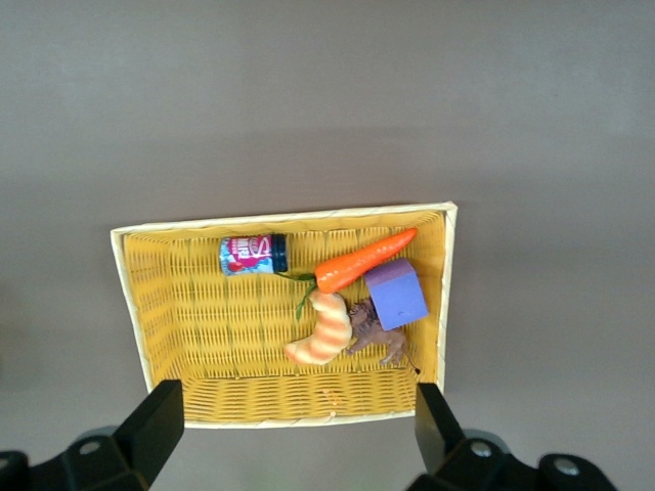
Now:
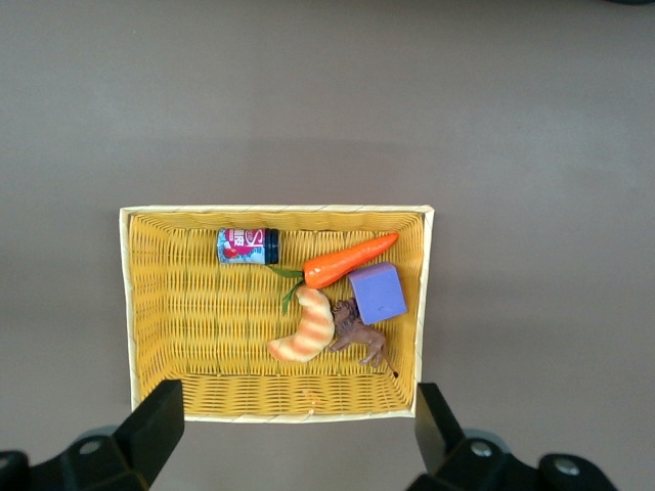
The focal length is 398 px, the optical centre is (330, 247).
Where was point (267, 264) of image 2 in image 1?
[276, 272]
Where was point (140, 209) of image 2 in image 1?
[132, 229]
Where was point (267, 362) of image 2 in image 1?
[285, 363]
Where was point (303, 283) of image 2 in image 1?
[316, 288]
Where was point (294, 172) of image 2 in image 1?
[297, 167]
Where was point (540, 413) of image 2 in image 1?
[567, 395]
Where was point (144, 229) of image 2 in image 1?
[141, 246]
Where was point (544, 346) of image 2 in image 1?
[574, 331]
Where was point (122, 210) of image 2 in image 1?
[113, 232]
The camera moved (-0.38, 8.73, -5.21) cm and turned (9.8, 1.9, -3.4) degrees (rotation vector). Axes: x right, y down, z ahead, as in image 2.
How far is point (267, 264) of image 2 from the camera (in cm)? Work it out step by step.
Match in image 1: (276, 272)
Lens distortion: small
With the camera's turn undone = (276, 272) rotated by (-9.8, -1.9, 3.4) degrees = (257, 338)
Parallax in y = 338 − 264 = 74 px
Pixels from centre = 338 − 247 = 91 px
Depth = (focal length × move down − pixels from centre × move ahead) ÷ parallax = (398 × 8.73 − 91 × (-5.21)) ÷ 74 = (3474.54 − (-474.11)) ÷ 74 = 3948.65 ÷ 74 = 53.4 cm
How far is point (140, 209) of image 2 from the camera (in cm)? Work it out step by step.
Match in image 1: (132, 229)
Lens distortion: small
With the camera's turn undone = (132, 229) rotated by (-9.8, -1.9, 3.4) degrees = (114, 285)
Parallax in y = 285 − 209 = 76 px
Pixels from centre = 285 − 247 = 38 px
Depth = (focal length × move down − pixels from centre × move ahead) ÷ parallax = (398 × 8.73 − 38 × (-5.21)) ÷ 76 = (3474.54 − (-197.98)) ÷ 76 = 3672.52 ÷ 76 = 48.3 cm
